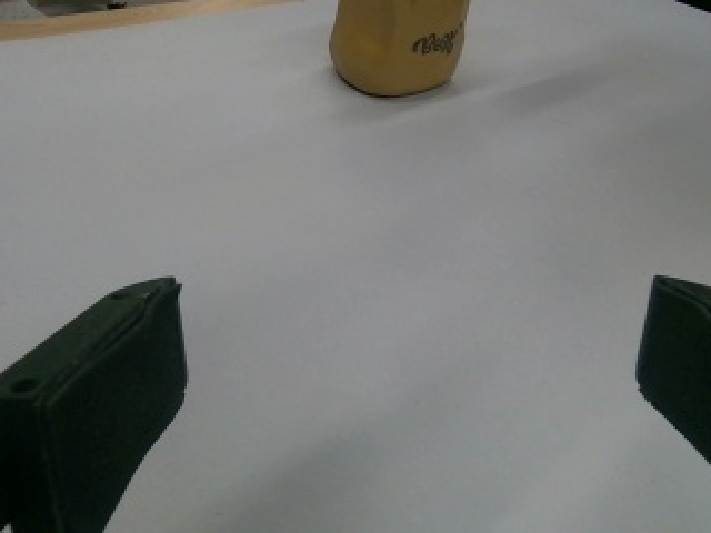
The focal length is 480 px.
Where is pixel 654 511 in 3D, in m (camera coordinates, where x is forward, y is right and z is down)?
(0.137, 0.086, 0.071)

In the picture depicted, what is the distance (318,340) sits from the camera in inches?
6.66

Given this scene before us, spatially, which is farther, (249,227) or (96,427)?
(249,227)

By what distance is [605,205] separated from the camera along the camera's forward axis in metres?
0.24

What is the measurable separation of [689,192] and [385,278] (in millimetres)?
186

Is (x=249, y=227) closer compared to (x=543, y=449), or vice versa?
(x=543, y=449)

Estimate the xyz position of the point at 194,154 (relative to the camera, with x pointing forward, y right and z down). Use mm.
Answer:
(241, -80, -56)

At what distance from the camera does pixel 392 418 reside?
151 millimetres

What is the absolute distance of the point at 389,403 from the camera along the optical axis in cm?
15.4

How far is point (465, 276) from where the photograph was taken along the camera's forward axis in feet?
0.65

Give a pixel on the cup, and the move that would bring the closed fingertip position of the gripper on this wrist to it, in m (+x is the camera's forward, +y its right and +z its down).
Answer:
(394, 49), offset (0.163, 0.012, -0.132)

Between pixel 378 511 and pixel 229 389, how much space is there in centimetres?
5.8

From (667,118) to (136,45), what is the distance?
35.9 cm

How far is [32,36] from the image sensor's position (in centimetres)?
32.0

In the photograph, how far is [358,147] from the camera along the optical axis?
0.848 feet

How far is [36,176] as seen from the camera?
218 mm

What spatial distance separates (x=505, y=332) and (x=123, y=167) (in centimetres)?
18.7

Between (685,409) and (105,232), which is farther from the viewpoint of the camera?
(105,232)
